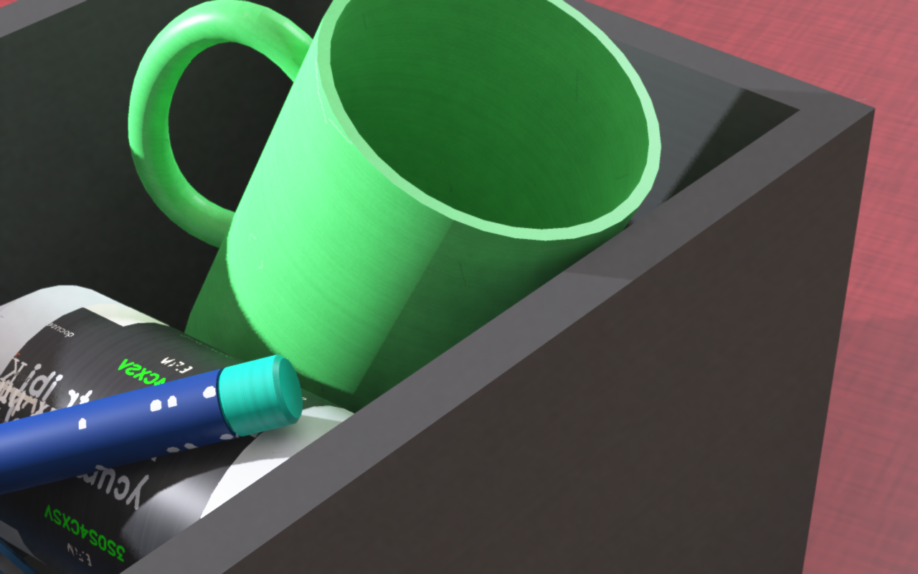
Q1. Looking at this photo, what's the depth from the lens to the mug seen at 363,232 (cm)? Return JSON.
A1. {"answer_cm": 44.7}

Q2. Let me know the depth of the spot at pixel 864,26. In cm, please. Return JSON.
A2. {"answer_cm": 92.4}

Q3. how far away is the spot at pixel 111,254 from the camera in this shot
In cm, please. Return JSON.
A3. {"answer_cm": 58.8}

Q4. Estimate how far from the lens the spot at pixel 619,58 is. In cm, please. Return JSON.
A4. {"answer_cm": 48.5}

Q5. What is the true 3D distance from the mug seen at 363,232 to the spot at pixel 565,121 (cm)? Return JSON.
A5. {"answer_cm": 8.0}

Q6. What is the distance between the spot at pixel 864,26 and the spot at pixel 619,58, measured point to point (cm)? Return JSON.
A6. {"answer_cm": 46.7}

